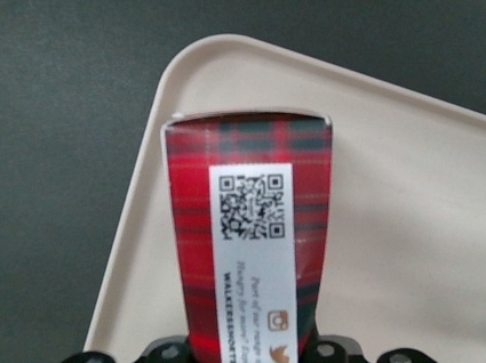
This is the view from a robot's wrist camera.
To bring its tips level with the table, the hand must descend 2.7 inches.
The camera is 9.1 inches above the table.
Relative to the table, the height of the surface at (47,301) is 0.0 inches.
